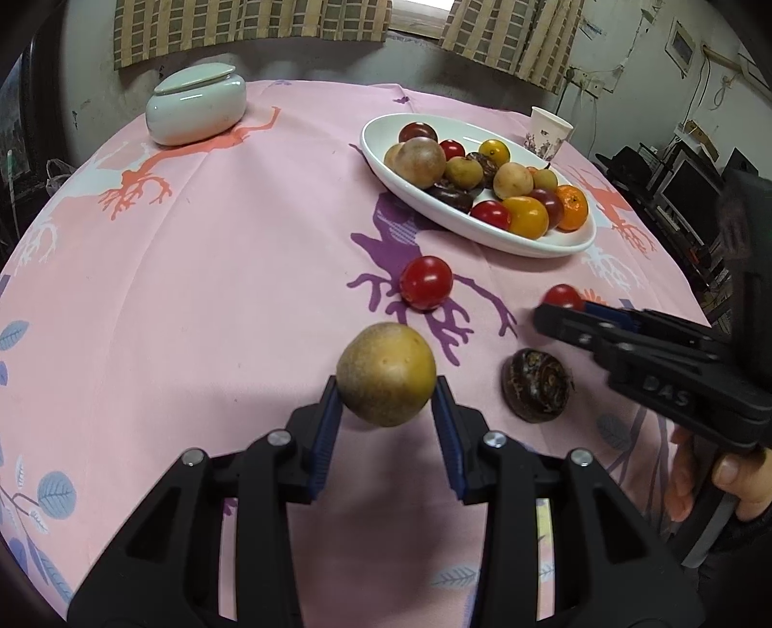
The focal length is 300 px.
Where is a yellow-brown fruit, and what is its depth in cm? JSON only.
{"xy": [386, 375], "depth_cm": 10.1}
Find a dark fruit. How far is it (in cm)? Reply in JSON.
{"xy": [535, 386], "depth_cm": 13.8}
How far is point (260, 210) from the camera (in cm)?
19.7
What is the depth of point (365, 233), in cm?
20.4
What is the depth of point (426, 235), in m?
0.216
